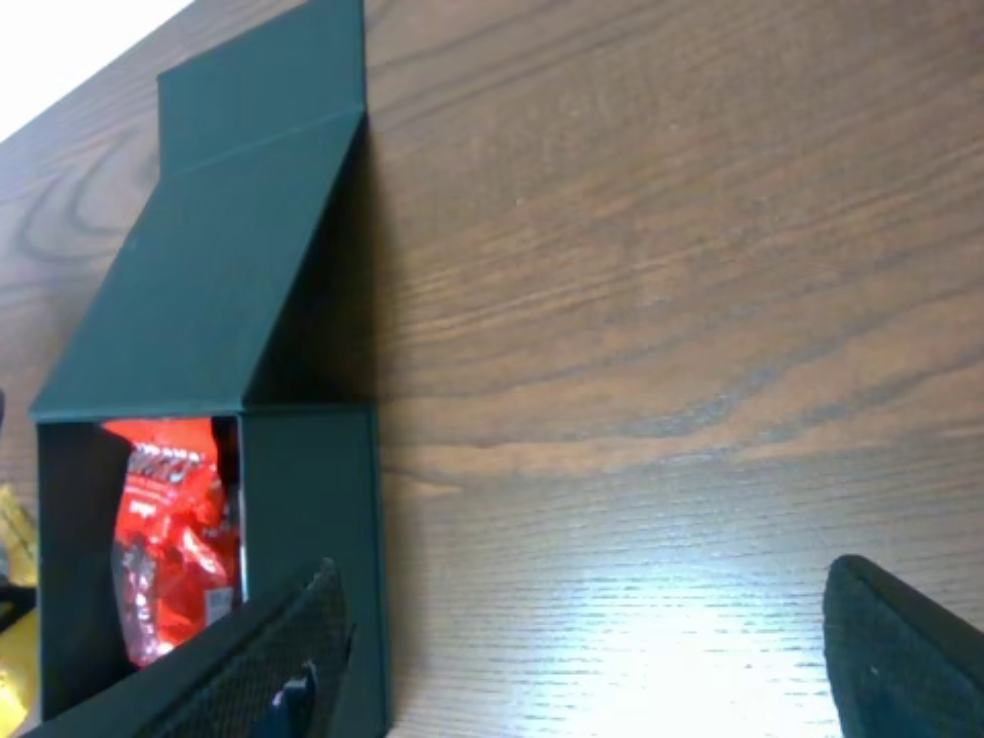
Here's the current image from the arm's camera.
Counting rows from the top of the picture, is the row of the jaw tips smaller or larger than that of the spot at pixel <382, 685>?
The row number is smaller for the jaw tips.
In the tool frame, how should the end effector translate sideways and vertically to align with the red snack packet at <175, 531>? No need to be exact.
Move the gripper 23 cm to the left and 17 cm down.
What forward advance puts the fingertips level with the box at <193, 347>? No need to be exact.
About 23 cm.
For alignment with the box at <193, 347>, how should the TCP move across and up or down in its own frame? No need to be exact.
The alignment correction needed for the box at <193, 347> in the gripper frame is 19 cm to the left and 6 cm down.
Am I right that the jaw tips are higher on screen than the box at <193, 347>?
No.
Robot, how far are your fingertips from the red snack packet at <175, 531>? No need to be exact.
It's 36 cm.
